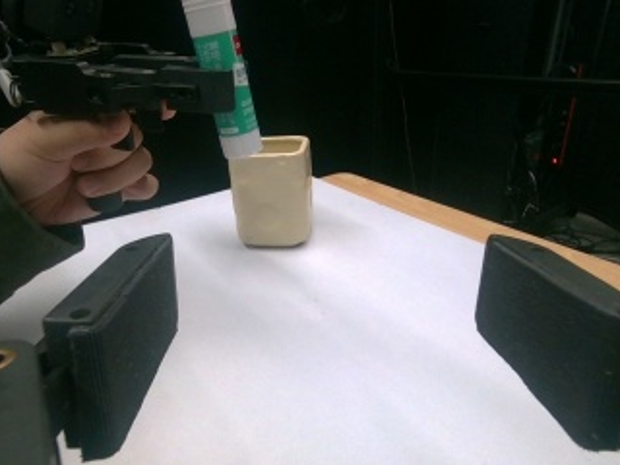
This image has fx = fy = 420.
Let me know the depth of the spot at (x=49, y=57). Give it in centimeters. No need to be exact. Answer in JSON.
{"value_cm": 23}
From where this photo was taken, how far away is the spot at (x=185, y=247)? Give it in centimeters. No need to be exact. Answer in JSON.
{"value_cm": 48}
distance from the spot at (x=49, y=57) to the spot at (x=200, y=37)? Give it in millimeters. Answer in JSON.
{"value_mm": 91}
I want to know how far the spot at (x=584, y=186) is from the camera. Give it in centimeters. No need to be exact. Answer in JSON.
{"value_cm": 199}
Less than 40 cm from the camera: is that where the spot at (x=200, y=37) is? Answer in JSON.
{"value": true}
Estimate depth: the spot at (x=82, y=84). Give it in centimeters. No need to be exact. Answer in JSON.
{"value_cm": 22}
